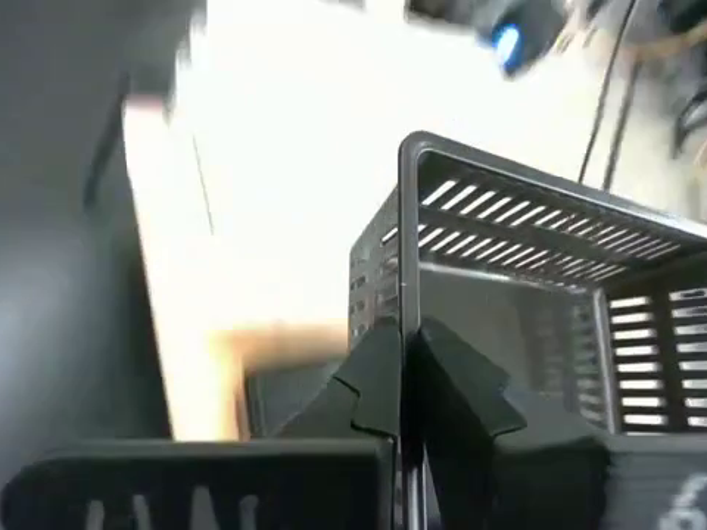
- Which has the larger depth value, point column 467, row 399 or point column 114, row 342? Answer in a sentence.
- Point column 114, row 342 is further away.
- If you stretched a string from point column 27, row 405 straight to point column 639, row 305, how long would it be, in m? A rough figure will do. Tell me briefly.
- Straight line: 0.40 m.
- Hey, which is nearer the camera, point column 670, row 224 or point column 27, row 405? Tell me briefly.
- Going with point column 670, row 224.
